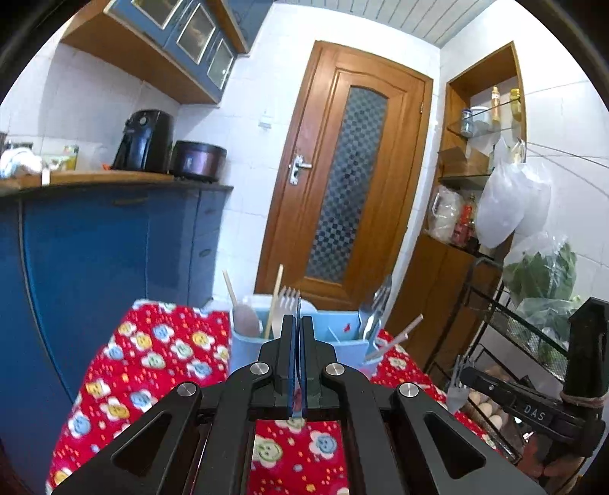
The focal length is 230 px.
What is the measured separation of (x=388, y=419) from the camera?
6.3 centimetres

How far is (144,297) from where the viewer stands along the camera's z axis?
0.695m

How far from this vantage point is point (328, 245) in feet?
4.751

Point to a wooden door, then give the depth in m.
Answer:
(350, 183), 1.343 m

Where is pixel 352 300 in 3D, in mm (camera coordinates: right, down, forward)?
(352, 268, 1540)

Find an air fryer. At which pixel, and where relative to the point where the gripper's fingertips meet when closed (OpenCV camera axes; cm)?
(143,141), offset (-61.0, -50.1, 54.9)

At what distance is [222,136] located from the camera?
1.272 metres

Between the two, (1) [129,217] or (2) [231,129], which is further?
(2) [231,129]

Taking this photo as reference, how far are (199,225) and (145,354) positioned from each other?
894mm

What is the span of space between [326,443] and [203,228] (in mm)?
1127

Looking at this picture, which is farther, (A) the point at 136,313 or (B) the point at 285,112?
(B) the point at 285,112

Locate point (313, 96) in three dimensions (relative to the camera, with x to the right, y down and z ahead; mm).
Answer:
(83, -1003, 1176)

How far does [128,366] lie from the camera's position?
0.247 m

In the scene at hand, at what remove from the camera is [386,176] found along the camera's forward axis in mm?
1321

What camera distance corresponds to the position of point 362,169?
1319mm

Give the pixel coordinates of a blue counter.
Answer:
[95,248]

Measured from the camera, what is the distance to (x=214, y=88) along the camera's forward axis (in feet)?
3.423

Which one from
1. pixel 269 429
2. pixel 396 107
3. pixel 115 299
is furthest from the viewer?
pixel 396 107

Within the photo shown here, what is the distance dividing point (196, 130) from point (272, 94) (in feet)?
1.761

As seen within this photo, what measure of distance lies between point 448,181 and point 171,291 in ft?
5.048
